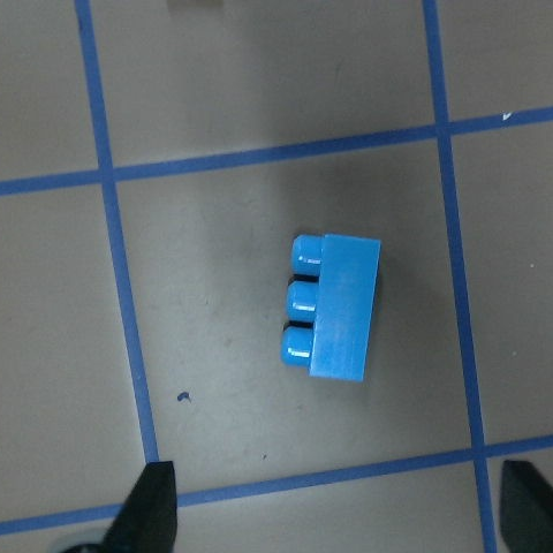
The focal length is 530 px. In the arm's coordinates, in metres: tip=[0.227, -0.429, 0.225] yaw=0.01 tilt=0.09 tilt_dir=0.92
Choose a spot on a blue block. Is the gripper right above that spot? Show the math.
Blue block: pixel (334, 304)
Where the gripper would land: (304, 351)
Error right in the image ≈ 0.020 m
Error up in the image ≈ 0.032 m
Image right, in the arm's axes = (cos(yaw), sin(yaw)) = (cos(0.01), sin(0.01)) = (1.000, 0.010)
Image up, in the arm's axes = (-sin(yaw), cos(yaw)) = (-0.010, 1.000)
Move = error right · image right + error up · image up = 0.020 · (1.000, 0.010) + 0.032 · (-0.010, 1.000) = (0.020, 0.032) m
Goal = tip + move = (0.227, -0.429) + (0.020, 0.032) = (0.247, -0.397) m
Length of the move = √(0.020² + 0.032²) = 0.038 m
Lined up (within 0.02 m)? 0.038 ≥ 0.02, so no
